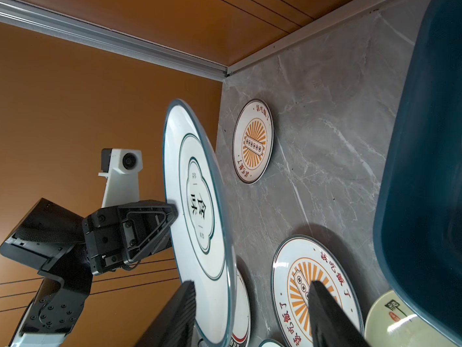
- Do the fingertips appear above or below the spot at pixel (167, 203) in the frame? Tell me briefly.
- In the frame, the fingertips are below the spot at pixel (167, 203).
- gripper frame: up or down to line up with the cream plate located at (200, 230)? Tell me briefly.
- It's down in the gripper's frame.
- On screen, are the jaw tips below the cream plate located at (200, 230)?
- Yes.
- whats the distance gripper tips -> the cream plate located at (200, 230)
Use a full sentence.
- The gap from the gripper tips to the cream plate located at (200, 230) is around 118 mm.
